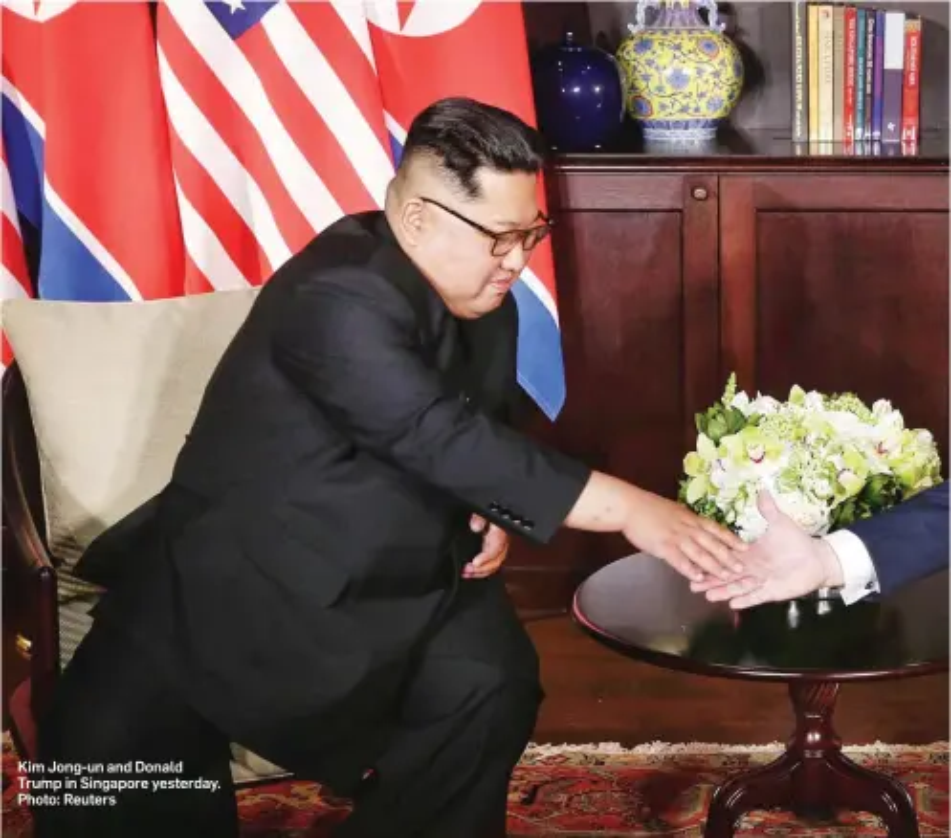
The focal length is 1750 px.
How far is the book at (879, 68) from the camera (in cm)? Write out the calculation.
Edge pixels: (879, 12), (875, 141)
True span: about 32.3 cm
Span in the image = sqrt((879 - 875)^2 + (141 - 12)^2) = 129 px
Distance = focal length * true span / span in the image = 1750 * 32.3 / 129 = 438.2 cm
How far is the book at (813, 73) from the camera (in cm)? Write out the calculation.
Edge pixels: (813, 4), (812, 142)
True span: about 34.7 cm
Span in the image = sqrt((813 - 812)^2 + (142 - 4)^2) = 138 px
Distance = focal length * true span / span in the image = 1750 * 34.7 / 138 = 440.0 cm
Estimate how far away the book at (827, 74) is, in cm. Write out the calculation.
Edge pixels: (826, 5), (825, 142)
True span: about 34.6 cm
Span in the image = sqrt((826 - 825)^2 + (142 - 5)^2) = 137 px
Distance = focal length * true span / span in the image = 1750 * 34.6 / 137 = 442.0 cm
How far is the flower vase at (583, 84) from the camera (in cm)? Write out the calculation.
Edge pixels: (570, 31), (570, 151)
True span: about 29.4 cm
Span in the image = 151 - 31 = 120 px
Distance = focal length * true span / span in the image = 1750 * 29.4 / 120 = 428.8 cm
